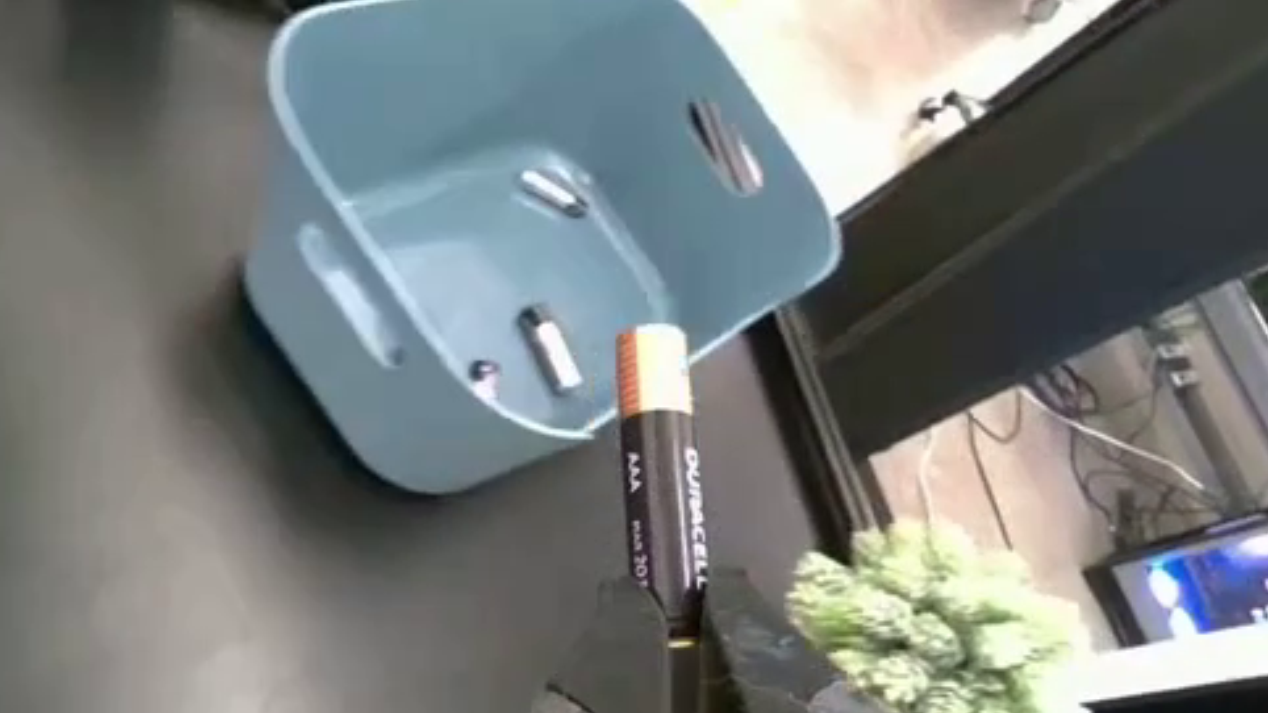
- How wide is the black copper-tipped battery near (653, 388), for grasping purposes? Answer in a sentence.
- From the image, the width of the black copper-tipped battery near (653, 388) is estimated at 0.4 inches.
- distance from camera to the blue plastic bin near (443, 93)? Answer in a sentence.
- The blue plastic bin near (443, 93) has a depth from the camera of 16.7 inches.
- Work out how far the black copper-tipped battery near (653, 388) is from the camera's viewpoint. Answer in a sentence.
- The distance from the camera to the black copper-tipped battery near (653, 388) is 4.6 inches.
